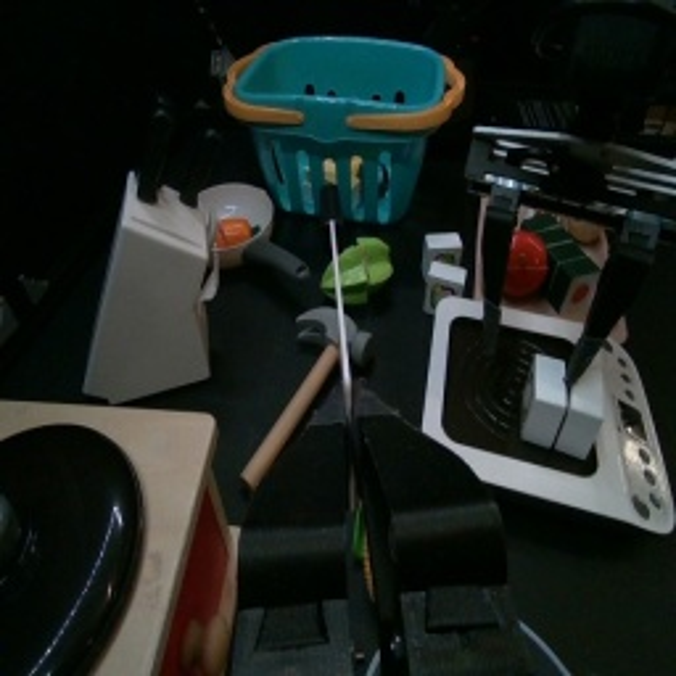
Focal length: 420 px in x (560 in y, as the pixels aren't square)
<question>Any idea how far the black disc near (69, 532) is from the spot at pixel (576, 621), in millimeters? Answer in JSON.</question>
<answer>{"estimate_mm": 323}</answer>
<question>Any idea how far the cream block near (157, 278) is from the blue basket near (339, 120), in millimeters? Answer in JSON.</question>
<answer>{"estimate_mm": 252}</answer>
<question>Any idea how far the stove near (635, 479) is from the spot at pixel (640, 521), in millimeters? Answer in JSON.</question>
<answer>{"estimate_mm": 30}</answer>
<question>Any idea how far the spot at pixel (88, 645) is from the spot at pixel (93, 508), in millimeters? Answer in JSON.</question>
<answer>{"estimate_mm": 42}</answer>
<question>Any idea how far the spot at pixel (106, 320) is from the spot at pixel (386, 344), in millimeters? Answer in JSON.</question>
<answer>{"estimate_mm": 268}</answer>
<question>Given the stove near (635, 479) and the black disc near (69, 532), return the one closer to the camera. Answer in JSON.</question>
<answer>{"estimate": "black disc"}</answer>
